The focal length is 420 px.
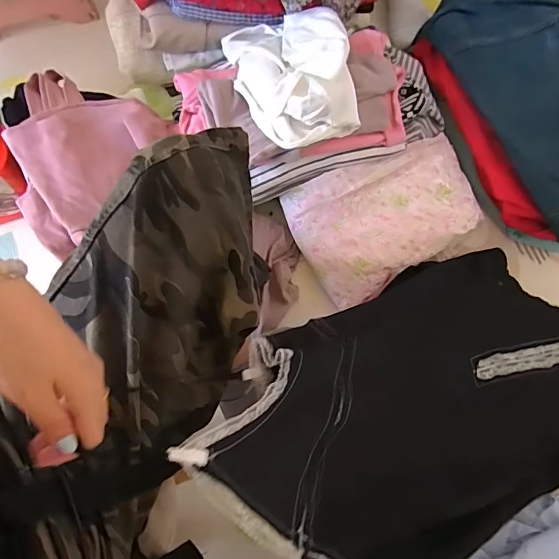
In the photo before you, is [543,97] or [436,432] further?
[543,97]

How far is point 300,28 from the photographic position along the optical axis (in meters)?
0.74

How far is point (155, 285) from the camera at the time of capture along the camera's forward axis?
1.376 ft

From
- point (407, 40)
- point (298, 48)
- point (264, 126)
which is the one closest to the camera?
point (264, 126)

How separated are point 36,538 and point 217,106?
0.61 meters

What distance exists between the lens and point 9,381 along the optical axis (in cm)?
25.6

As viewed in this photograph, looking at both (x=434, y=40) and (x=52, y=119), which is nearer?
(x=52, y=119)

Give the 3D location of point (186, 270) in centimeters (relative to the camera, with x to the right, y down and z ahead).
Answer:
(-9.7, -0.8, 43.8)

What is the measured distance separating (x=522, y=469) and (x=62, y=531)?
0.58m

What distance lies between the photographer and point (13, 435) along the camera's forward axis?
1.174 ft

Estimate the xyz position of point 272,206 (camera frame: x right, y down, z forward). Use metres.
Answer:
(-0.014, -0.135, 0.810)

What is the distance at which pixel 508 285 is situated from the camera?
2.287 ft

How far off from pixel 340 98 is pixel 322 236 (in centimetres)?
21.5

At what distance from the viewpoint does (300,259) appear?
0.78 m

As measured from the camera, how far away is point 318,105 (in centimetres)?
59.5

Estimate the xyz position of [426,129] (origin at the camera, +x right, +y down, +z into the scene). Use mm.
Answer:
(255, -257, 754)

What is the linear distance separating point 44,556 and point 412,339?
484mm

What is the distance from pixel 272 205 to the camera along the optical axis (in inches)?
31.92

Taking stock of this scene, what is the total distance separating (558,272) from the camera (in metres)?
0.77

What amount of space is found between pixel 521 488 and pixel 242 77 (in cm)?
74.1

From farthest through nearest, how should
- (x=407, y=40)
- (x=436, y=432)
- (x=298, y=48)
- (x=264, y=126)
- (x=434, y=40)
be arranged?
(x=407, y=40) → (x=434, y=40) → (x=298, y=48) → (x=264, y=126) → (x=436, y=432)

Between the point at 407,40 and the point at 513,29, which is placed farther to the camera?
the point at 407,40

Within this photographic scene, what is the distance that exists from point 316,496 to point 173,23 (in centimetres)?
79.5
